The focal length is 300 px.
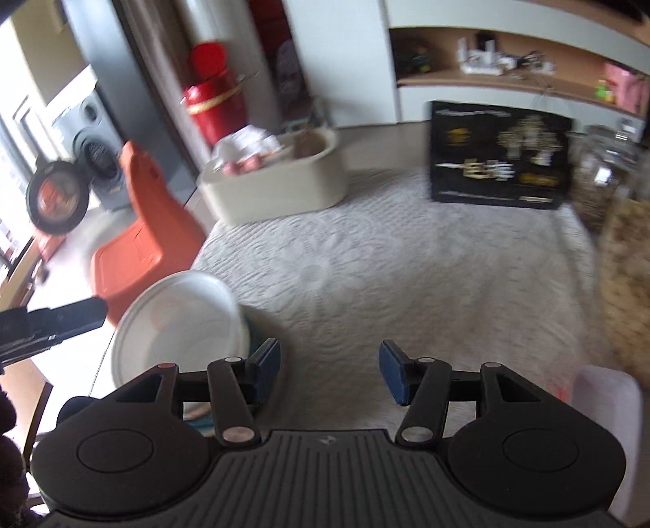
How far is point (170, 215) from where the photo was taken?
652 millimetres

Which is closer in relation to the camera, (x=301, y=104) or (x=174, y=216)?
(x=174, y=216)

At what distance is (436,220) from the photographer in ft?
1.424

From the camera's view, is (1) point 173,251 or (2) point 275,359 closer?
(2) point 275,359

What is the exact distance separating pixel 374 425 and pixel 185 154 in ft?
5.189

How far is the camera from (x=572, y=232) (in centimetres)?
35.1

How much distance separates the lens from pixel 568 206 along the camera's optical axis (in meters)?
0.371

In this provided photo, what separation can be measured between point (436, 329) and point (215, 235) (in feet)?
1.328

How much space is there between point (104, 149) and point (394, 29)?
182.7 cm

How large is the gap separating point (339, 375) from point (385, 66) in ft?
4.963

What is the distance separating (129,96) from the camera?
1066mm

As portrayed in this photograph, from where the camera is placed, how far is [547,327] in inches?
11.35

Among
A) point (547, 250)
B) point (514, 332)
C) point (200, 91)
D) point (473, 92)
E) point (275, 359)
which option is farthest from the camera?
point (473, 92)

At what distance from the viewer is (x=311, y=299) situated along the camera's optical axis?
394 millimetres

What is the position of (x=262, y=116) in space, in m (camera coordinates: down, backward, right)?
(-0.845, -1.444, -0.354)

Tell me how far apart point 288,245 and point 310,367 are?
0.670 feet

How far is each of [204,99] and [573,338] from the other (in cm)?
144.1

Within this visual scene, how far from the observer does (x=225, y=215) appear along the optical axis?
19.56 inches

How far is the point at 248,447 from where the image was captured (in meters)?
0.050

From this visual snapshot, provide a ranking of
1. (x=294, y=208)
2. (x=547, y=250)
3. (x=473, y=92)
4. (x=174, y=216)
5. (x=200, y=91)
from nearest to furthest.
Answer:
(x=547, y=250) < (x=294, y=208) < (x=174, y=216) < (x=200, y=91) < (x=473, y=92)

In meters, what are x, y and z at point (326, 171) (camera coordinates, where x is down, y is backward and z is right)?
(-0.155, -0.440, -0.003)

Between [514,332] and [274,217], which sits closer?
[514,332]

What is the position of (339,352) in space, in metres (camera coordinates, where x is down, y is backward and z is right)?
(0.090, -0.338, 0.012)
